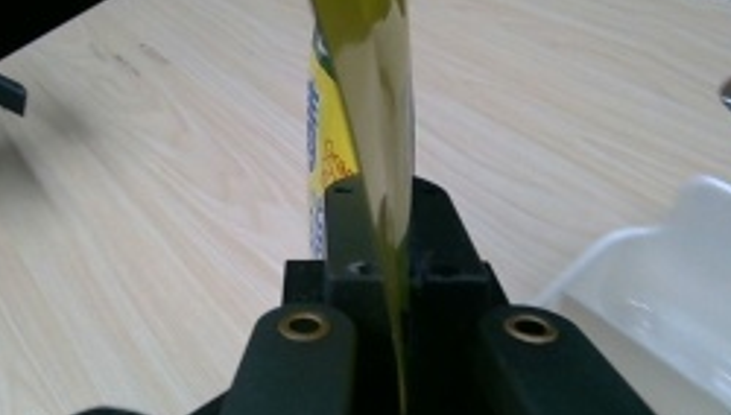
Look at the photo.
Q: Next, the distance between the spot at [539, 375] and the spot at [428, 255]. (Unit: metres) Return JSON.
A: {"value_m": 0.023}
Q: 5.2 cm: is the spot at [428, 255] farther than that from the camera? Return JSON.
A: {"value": true}
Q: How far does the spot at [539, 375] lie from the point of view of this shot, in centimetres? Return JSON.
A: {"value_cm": 6.5}
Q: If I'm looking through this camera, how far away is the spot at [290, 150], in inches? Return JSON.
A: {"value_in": 17.5}
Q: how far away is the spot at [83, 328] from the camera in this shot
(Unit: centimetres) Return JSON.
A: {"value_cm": 37.6}
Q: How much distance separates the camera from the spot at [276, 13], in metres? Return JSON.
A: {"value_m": 0.565}
